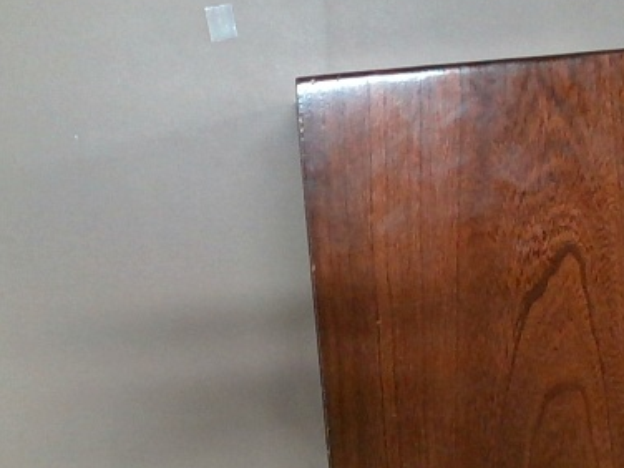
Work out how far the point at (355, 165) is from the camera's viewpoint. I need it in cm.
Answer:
I'd say 38.2cm.
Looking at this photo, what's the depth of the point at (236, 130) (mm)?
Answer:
Maybe 581mm.
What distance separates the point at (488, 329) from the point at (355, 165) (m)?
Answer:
Estimated: 0.131m.
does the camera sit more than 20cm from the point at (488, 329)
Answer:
yep
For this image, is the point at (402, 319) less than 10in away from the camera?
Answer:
nope
